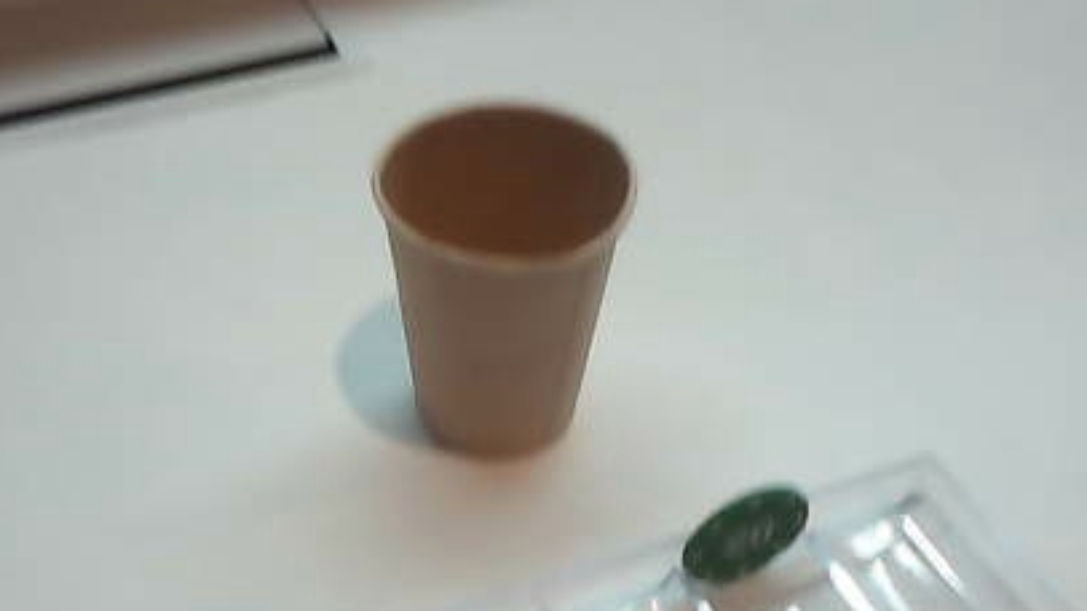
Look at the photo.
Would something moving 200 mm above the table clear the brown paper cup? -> yes
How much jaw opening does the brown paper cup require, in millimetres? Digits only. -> 60
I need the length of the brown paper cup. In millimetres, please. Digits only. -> 102
